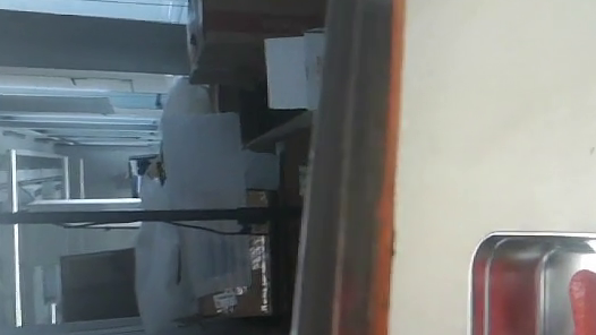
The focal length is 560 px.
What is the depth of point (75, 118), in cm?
417.1
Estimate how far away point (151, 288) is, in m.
2.030
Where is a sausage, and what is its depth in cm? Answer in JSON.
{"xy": [586, 284], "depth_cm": 38.9}
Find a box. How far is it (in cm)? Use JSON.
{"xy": [294, 58], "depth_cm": 149.4}
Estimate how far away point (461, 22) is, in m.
0.587
